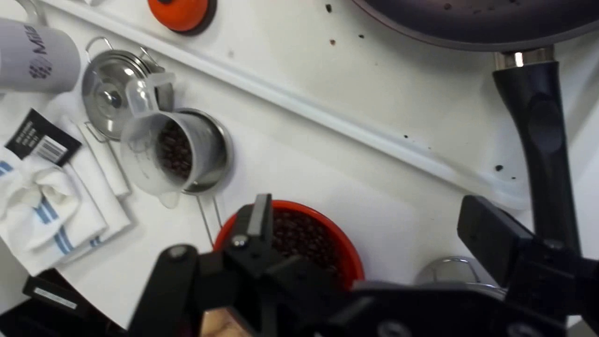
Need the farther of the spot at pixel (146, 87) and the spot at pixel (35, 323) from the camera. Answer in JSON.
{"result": "spot at pixel (35, 323)"}

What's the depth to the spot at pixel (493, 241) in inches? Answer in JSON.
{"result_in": 5.3}

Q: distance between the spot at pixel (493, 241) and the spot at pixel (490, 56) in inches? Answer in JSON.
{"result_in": 9.3}

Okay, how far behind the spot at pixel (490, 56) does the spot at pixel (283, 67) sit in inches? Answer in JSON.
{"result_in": 2.1}

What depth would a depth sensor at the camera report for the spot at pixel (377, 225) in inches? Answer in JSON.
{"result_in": 14.4}

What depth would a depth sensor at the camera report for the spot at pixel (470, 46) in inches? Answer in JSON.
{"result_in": 10.2}

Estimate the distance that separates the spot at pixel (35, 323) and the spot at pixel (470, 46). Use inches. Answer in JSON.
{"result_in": 30.2}

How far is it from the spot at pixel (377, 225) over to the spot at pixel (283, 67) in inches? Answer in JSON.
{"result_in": 7.7}

